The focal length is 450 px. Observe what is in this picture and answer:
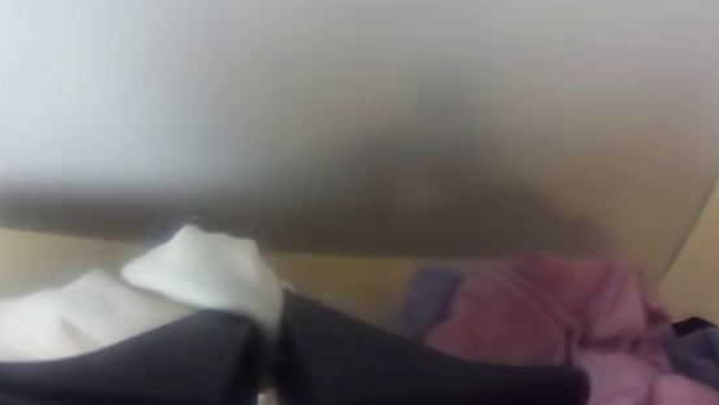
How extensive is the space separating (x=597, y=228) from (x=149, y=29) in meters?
0.719

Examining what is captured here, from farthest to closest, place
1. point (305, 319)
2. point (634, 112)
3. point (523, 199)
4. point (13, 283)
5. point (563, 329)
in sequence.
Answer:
point (523, 199)
point (634, 112)
point (13, 283)
point (563, 329)
point (305, 319)

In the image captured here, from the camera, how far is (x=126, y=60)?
52.2 centimetres

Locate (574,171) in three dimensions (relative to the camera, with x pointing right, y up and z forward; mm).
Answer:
(310, 41, 591)

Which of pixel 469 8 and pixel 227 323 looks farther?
pixel 469 8

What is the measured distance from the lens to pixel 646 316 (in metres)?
0.258

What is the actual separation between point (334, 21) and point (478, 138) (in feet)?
0.770

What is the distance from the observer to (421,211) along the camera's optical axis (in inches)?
26.03

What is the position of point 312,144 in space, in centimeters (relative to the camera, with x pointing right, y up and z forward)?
(-6.2, 7.6, 59.1)

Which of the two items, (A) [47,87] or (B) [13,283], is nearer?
(B) [13,283]

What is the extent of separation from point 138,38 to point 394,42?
0.324 metres

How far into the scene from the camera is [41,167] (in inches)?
26.49

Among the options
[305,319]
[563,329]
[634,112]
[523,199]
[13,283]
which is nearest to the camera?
[305,319]

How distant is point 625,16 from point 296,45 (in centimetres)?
40.5

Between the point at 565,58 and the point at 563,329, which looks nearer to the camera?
the point at 563,329

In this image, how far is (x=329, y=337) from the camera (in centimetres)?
6.4

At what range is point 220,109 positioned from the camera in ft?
1.850

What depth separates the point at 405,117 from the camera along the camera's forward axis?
0.554 m

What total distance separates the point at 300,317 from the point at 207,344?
0.017 m

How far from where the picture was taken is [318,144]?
1.935 ft

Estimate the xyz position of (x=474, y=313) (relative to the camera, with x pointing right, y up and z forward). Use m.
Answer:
(0.080, -0.074, 0.292)

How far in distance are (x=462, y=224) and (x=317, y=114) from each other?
0.913 feet

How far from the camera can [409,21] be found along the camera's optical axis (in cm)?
47.2
